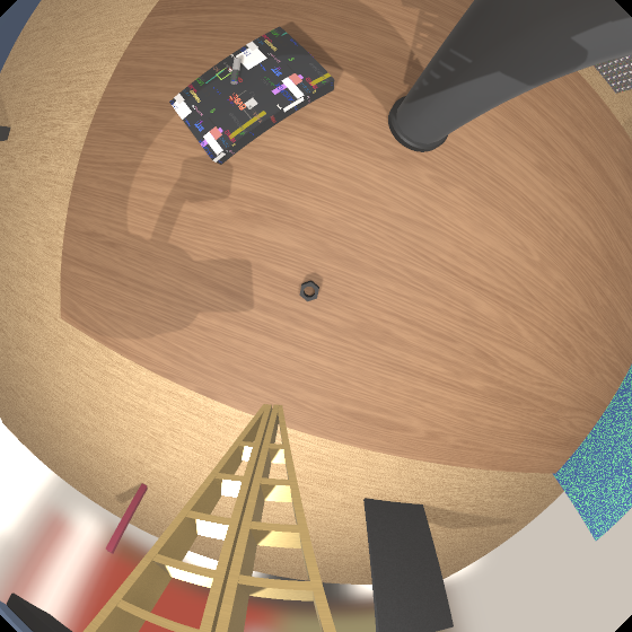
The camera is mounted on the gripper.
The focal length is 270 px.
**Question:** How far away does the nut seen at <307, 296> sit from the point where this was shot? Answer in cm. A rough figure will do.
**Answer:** 39 cm

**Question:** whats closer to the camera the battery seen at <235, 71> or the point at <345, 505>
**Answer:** The battery seen at <235, 71>

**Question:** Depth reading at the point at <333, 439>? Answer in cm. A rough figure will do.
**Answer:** 49 cm

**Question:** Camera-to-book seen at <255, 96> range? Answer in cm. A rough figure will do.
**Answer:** 27 cm

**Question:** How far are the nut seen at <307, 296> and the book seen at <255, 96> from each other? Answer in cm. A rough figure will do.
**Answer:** 30 cm

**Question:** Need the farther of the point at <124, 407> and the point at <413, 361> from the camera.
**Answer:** The point at <124, 407>

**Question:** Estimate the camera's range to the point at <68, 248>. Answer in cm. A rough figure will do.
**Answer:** 38 cm

